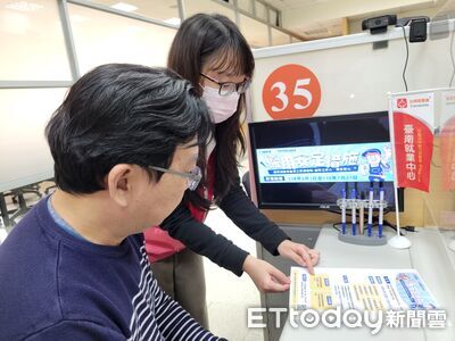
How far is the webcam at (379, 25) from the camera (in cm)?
98.0
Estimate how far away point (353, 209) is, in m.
0.99
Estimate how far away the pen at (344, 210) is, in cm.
100.4
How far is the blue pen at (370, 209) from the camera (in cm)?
96.8
